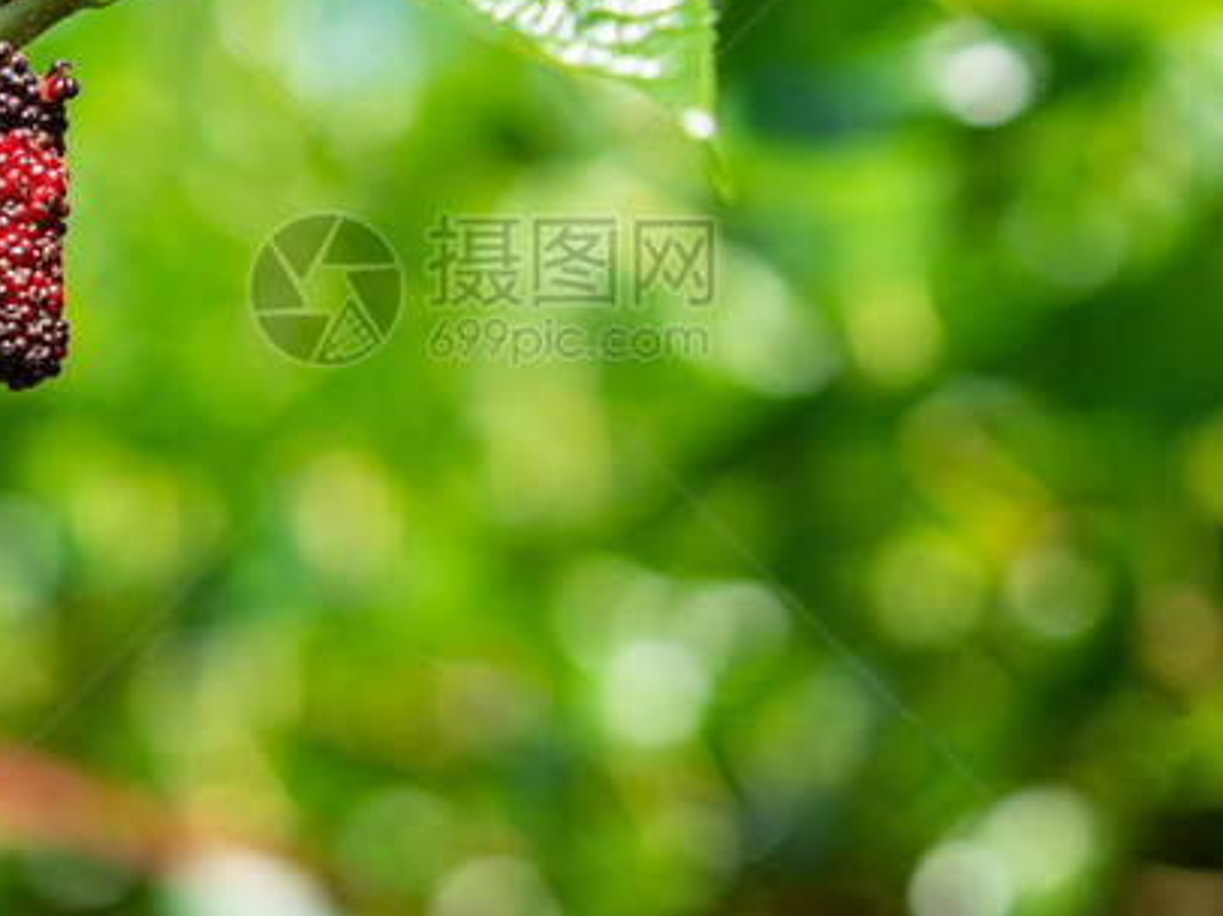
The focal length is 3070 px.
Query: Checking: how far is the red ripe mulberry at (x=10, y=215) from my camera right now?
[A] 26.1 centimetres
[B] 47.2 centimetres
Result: A
